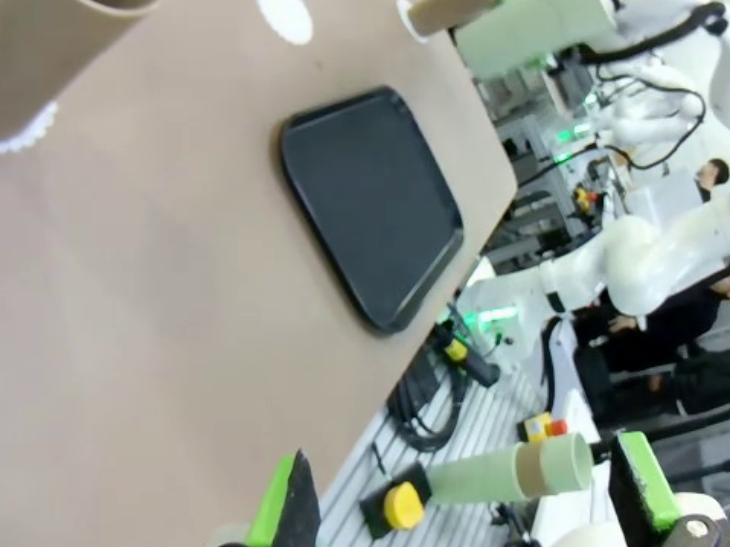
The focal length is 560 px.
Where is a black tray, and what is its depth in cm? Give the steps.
Location: (369, 188)
Endpoints: (329, 106), (424, 296)
Span in pixels = √((424 − 329)² + (296 − 106)²) = 212 px
Real span ≈ 26.2 cm
Distance from the camera = focal length × real span / span in pixels = 560 × 26.2 / 212 = 69.2 cm
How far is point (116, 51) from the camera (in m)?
0.386
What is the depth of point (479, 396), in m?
1.067
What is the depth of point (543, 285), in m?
1.089
